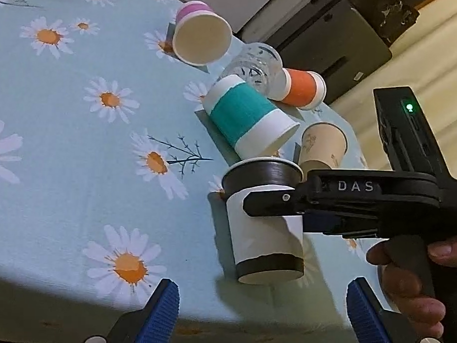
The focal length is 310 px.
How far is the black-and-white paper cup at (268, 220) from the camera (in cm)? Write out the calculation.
True span: about 5.9 cm
Endpoints: (228, 220), (301, 220)
Apparent span = 301 - 228 = 73 px
Distance = focal length * true span / apparent span = 310 * 5.9 / 73 = 25.1 cm
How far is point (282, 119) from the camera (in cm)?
30.4
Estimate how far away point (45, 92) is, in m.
0.19
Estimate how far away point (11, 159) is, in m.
0.15
